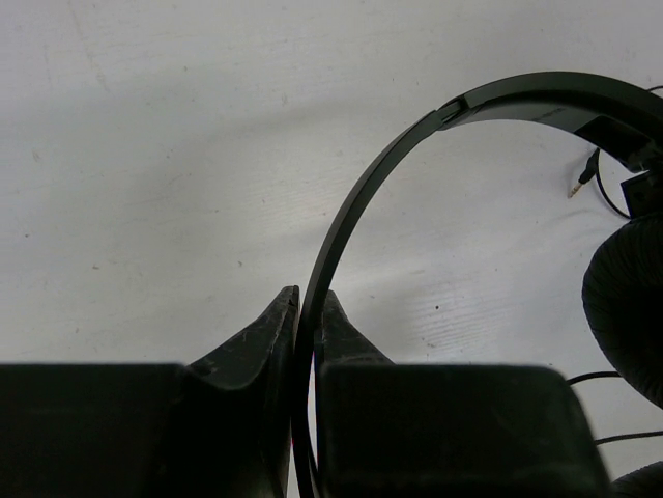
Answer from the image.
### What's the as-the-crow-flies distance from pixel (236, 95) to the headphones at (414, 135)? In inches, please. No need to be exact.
8 in

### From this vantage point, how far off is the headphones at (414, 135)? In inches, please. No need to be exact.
4 in

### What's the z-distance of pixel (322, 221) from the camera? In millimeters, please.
286 mm

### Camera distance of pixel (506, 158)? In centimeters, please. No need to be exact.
30 cm

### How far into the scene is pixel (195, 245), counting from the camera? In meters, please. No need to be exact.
0.28 m

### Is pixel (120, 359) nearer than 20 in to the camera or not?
yep

